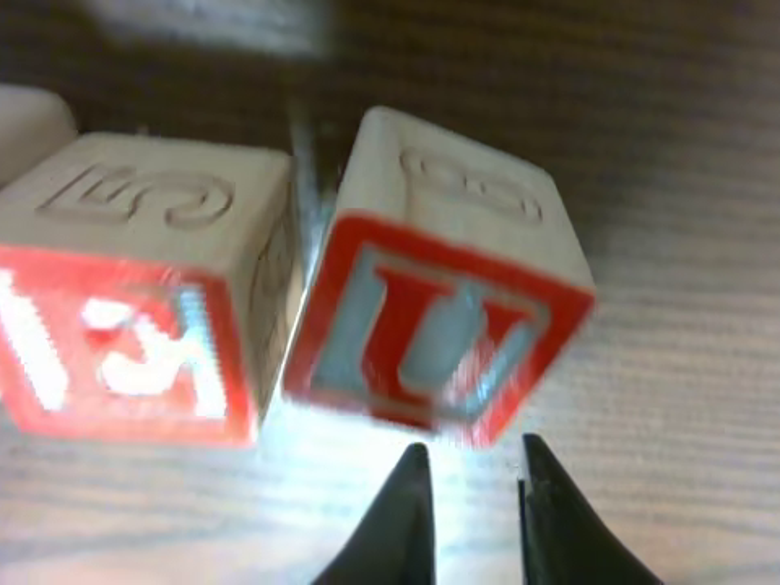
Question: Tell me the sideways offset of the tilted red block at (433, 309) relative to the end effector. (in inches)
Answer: 0.1 inches left.

